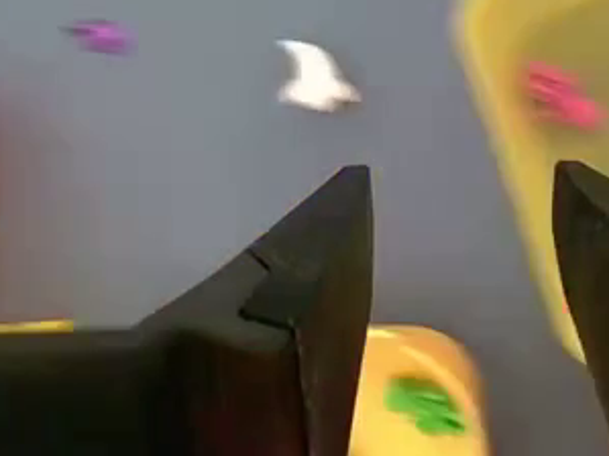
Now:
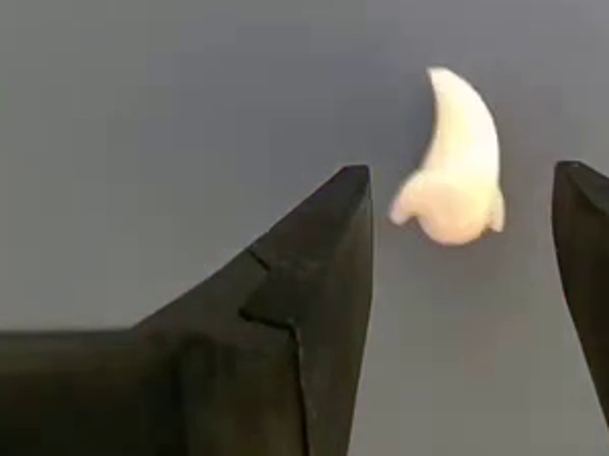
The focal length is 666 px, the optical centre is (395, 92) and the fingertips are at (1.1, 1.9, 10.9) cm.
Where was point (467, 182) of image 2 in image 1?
[319, 79]
